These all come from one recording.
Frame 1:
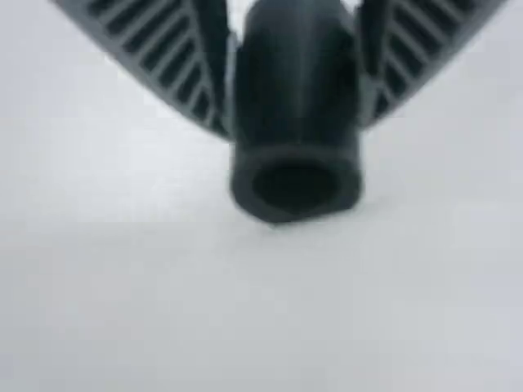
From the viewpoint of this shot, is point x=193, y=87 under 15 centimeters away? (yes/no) Yes
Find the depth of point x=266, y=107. ~7.7 centimeters
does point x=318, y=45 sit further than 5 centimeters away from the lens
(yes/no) Yes
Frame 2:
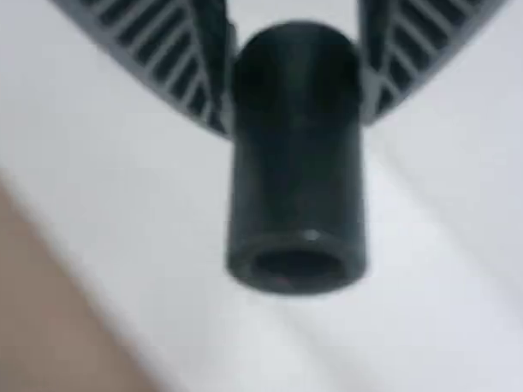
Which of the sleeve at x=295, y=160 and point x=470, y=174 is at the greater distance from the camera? Point x=470, y=174
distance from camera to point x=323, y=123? ~9.3 centimeters
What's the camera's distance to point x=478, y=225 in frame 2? ~18.4 centimeters
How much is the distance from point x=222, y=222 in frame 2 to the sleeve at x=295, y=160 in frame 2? ~8.8 centimeters
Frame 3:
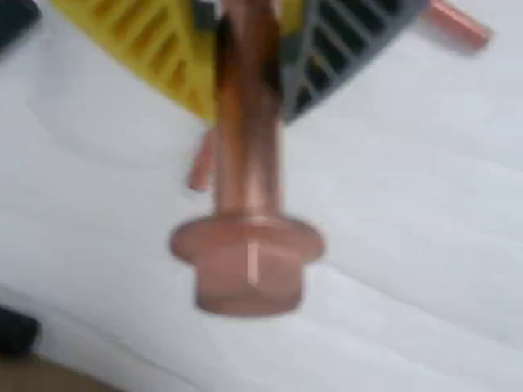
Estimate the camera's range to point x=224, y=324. ~29.7 centimeters
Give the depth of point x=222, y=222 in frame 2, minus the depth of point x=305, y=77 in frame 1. 9.5 centimeters
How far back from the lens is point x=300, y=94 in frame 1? ~7.5 centimeters
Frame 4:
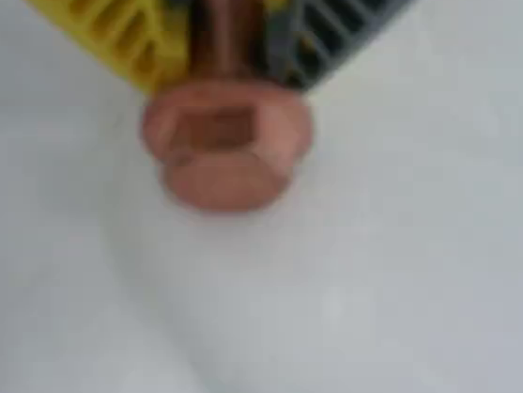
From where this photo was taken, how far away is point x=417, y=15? ~12.1 centimeters
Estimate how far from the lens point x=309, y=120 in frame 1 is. ~7.4 centimeters
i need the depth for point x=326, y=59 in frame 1 ~7.9 centimeters
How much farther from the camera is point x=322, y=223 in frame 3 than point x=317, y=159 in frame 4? 18.2 centimeters
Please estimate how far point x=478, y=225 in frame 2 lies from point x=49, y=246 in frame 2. ~19.4 centimeters
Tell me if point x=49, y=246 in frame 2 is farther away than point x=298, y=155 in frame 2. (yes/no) Yes
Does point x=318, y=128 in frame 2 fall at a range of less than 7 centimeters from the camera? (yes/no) No
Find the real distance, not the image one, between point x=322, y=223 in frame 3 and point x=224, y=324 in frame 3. ~11.5 centimeters
